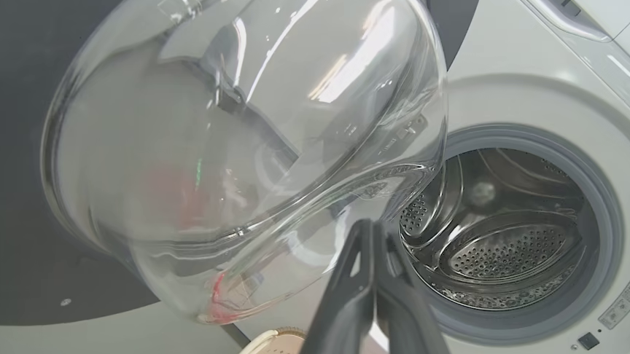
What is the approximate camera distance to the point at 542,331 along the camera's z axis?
0.47m

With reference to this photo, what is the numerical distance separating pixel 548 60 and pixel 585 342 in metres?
0.39

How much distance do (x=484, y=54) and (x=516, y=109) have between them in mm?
82

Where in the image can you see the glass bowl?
[243,116]

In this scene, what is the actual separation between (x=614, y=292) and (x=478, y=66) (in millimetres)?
357

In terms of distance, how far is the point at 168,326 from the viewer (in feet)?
1.90

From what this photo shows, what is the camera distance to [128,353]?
0.52m

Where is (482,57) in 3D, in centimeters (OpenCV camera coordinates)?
(20.8, -15.0, 42.6)

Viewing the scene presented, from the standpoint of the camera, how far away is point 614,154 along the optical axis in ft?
1.27

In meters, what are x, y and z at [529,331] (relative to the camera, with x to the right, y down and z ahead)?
(0.312, 0.228, 0.474)

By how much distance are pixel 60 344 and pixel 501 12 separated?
677 mm

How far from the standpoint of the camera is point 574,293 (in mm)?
441

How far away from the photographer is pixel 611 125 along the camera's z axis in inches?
15.10

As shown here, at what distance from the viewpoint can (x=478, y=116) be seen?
0.45 metres

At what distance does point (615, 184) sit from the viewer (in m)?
0.40
